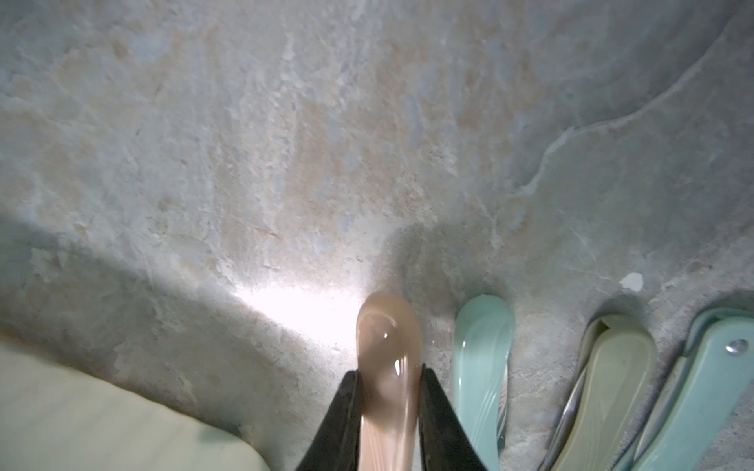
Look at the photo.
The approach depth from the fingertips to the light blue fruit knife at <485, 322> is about 0.7 in.
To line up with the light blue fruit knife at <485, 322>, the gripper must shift right.
